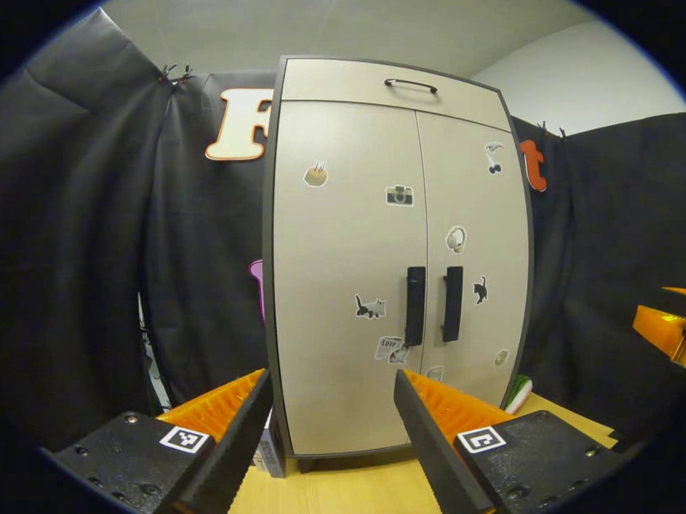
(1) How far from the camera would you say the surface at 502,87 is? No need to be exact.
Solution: It's roughly 61 inches from the lens.
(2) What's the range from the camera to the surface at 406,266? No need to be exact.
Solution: I'd say 16 inches.
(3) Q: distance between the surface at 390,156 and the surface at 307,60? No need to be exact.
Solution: I'd say 12 inches.
